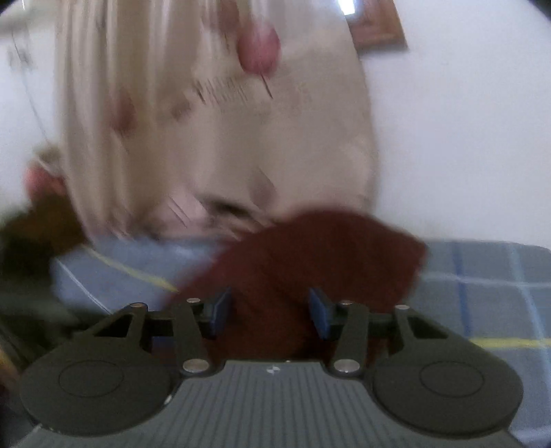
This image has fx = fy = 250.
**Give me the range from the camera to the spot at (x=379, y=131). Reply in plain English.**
The z-distance from the camera to the spot at (x=379, y=131) is 37.3 cm.

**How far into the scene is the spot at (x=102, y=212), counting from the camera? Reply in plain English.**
The range from the camera to the spot at (x=102, y=212) is 74.4 cm.

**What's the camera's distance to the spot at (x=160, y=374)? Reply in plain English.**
From the lens, the spot at (x=160, y=374) is about 5.1 cm away.

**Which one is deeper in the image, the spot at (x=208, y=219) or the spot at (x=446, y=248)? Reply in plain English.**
Between the spot at (x=446, y=248) and the spot at (x=208, y=219), the one lying at greater depth is the spot at (x=208, y=219).

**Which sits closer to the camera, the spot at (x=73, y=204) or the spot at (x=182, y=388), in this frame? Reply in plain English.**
Comparing how far the spot at (x=73, y=204) and the spot at (x=182, y=388) are from the camera, the nearer is the spot at (x=182, y=388).

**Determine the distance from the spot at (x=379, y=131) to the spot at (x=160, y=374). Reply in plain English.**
In the real scene, the spot at (x=379, y=131) and the spot at (x=160, y=374) are separated by 42.7 cm, point to point.

